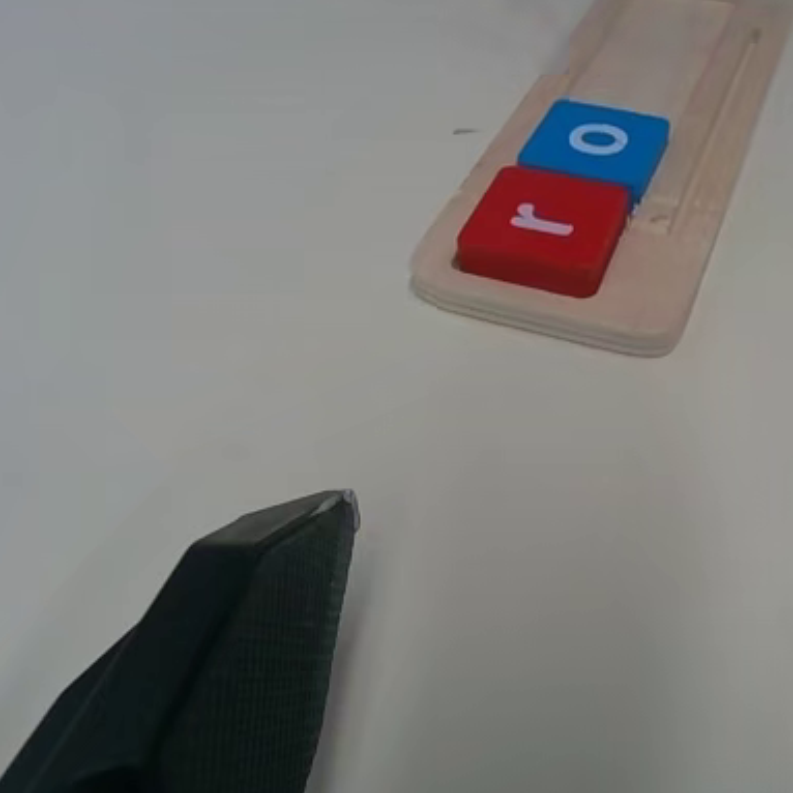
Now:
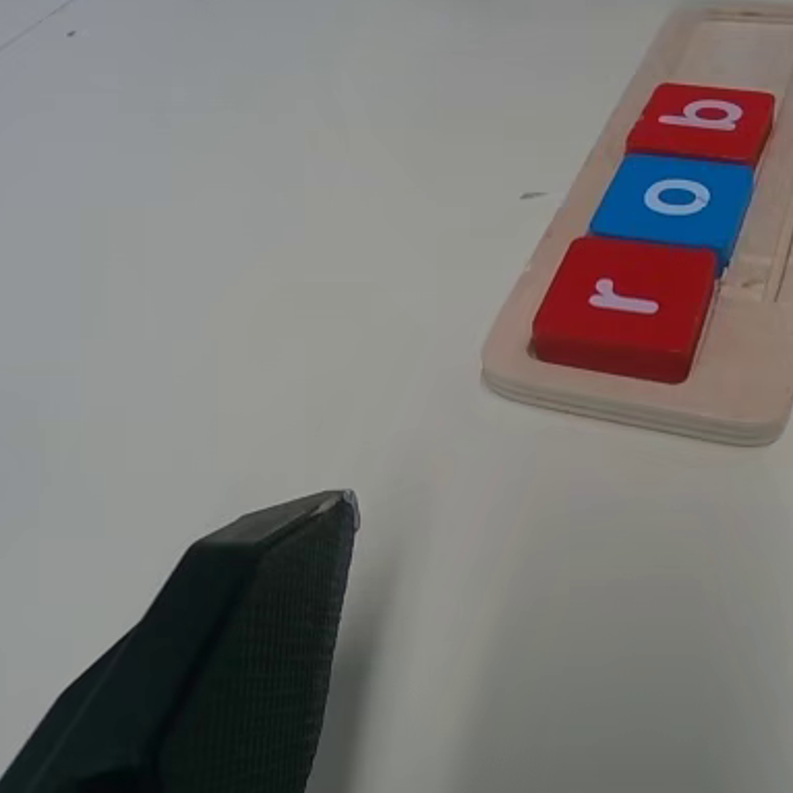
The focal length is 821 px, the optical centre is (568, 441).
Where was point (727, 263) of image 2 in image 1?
[639, 201]
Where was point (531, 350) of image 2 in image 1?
[455, 263]
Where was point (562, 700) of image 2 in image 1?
[463, 554]
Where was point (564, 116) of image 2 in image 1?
[503, 64]
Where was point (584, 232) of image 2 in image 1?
[512, 163]
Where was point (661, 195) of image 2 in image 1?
[584, 137]
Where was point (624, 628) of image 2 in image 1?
[522, 499]
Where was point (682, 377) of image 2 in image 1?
[590, 293]
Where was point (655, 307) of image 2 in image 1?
[570, 230]
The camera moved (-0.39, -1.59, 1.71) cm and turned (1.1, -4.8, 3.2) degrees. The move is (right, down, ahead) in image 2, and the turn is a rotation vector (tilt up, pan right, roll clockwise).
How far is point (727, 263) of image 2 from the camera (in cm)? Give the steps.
Same point in image 1: (639, 201)
Lens distortion: small
Corrected for the turn = (639, 201) rotated by (-1.1, 4.8, -3.2) degrees = (695, 210)
Parallax in y = 210 − 263 = -53 px
Pixels from centre = 210 − 441 = -231 px
Depth = (focal length × move down − pixels from centre × move ahead) / parallax = (821 × (-1.59) − (-231) × 1.71) / (-53) = (-1305.39 − (-395.01)) / (-53) = -910.38 / (-53) = 17.2 cm
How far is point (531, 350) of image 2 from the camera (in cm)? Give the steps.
Same point in image 1: (455, 263)
Lens distortion: small
Corrected for the turn = (455, 263) rotated by (-1.1, 4.8, -3.2) degrees = (516, 285)
Parallax in y = 285 − 350 = -65 px
Pixels from centre = 285 − 441 = -156 px
Depth = (focal length × move down − pixels from centre × move ahead) / parallax = (821 × (-1.59) − (-156) × 1.71) / (-65) = (-1305.39 − (-266.76)) / (-65) = -1038.63 / (-65) = 16.0 cm
